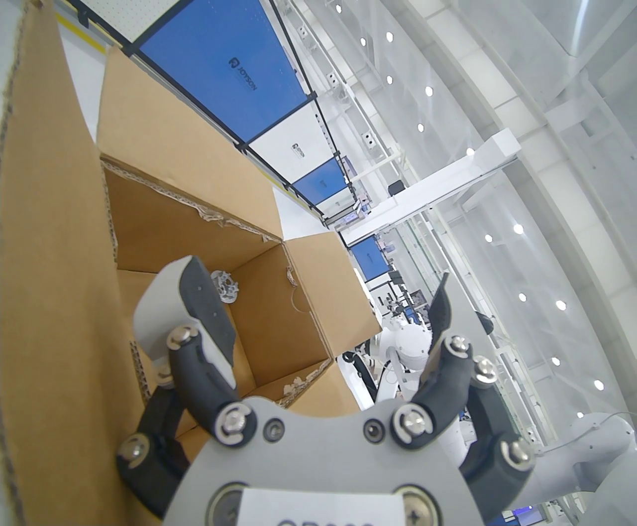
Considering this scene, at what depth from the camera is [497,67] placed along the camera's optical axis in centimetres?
423.2

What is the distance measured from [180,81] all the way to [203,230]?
2.643 m

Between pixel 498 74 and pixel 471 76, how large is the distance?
20.30 inches

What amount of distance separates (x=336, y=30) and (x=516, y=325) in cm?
937.6

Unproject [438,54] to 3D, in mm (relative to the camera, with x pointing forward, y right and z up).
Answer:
(4786, 2416, 4478)

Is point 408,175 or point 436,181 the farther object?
point 408,175

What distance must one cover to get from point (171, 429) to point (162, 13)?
8.453 ft

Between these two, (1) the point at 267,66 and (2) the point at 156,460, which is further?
(1) the point at 267,66

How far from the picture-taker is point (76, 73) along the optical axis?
3.807 feet

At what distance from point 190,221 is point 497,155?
544.1 cm

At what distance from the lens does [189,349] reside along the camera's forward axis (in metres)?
0.075

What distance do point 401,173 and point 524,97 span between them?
9.941 ft

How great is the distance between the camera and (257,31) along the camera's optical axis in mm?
1904

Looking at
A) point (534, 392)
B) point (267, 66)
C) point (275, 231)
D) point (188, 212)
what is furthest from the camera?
point (534, 392)

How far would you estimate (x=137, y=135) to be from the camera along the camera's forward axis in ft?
0.654

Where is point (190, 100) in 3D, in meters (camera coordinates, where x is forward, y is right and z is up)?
(2.263, -1.331, 1.616)

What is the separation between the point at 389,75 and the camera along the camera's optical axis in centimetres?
613.5

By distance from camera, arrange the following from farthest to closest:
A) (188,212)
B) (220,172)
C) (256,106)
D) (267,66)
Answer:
(256,106) > (267,66) > (220,172) > (188,212)

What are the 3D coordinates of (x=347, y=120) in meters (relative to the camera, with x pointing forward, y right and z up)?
(6.439, 0.613, 3.911)

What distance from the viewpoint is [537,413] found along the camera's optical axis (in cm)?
573.7

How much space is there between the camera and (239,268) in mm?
458

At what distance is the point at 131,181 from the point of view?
0.193 metres

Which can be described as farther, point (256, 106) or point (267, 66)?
point (256, 106)
